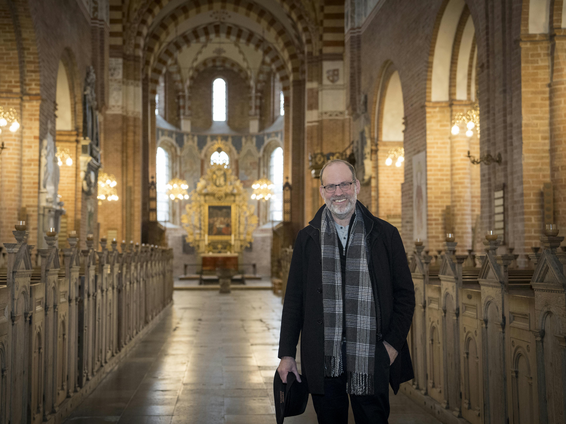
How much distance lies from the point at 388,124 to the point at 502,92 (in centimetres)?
707

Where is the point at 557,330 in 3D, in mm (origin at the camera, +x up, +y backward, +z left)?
(-610, -3025, -1404)

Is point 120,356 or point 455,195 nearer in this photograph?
point 120,356

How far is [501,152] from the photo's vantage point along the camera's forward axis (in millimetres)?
8719

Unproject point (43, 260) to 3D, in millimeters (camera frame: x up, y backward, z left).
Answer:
(-363, -4371, 1775)

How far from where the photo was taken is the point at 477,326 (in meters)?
4.09

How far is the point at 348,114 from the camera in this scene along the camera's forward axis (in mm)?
18516

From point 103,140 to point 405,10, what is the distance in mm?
11170

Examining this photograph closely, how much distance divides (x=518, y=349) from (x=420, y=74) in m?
9.45

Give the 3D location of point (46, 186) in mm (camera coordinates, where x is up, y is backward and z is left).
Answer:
(484, -11023, 4406)

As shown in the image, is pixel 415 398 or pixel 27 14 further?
pixel 27 14

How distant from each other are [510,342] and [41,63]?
10009 mm

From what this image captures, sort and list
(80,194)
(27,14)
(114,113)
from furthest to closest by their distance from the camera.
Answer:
(114,113) → (80,194) → (27,14)

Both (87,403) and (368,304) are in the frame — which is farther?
(87,403)

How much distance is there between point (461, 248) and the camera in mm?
11500

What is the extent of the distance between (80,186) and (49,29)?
155 inches

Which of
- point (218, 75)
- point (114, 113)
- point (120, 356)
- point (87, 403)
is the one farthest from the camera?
point (218, 75)

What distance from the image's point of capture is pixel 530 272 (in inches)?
258

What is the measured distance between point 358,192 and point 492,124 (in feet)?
23.0

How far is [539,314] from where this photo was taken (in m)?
3.19

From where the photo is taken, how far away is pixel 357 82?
57.0 feet

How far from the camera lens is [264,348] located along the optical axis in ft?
26.6

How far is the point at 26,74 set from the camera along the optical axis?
1081cm
